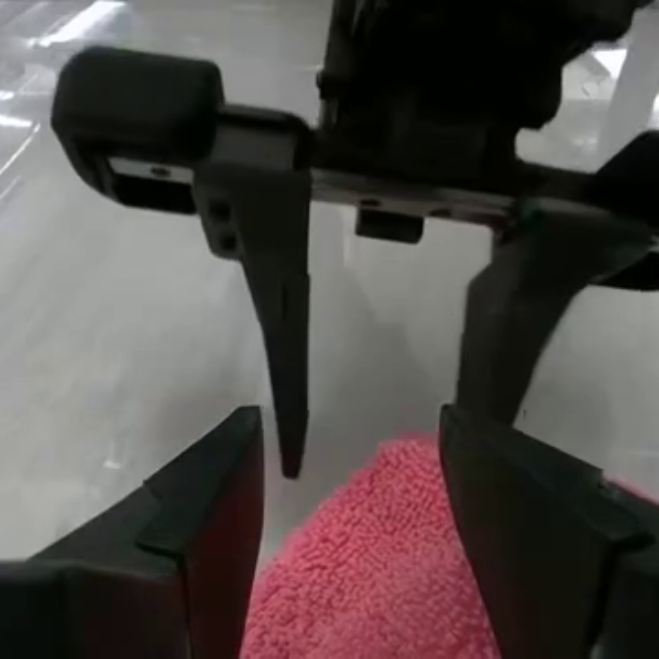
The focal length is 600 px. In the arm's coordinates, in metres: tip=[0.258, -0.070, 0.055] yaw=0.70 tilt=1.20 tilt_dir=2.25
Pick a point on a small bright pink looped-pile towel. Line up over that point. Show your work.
Small bright pink looped-pile towel: pixel (365, 594)
Spot straight below the gripper: (326, 589)
Offset right in the image: about 0.010 m
Offset up in the image: about -0.002 m
Image right, in the arm's axes = (cos(yaw), sin(yaw)) = (cos(0.70), sin(0.70)) = (0.765, 0.644)
Image up, in the arm's axes = (-sin(yaw), cos(yaw)) = (-0.644, 0.765)
Move = offset right * image right + offset up * image up = 0.010 * (0.765, 0.644) + (-0.002) * (-0.644, 0.765) = (0.009, 0.005) m
Goal = tip + move = (0.258, -0.070) + (0.009, 0.005) = (0.267, -0.065) m
Distance to move = sqrt(0.009^2 + 0.005^2) = 0.010 m
Lined up to begin with (within 0.02 m)? 0.010 < 0.02, so yes
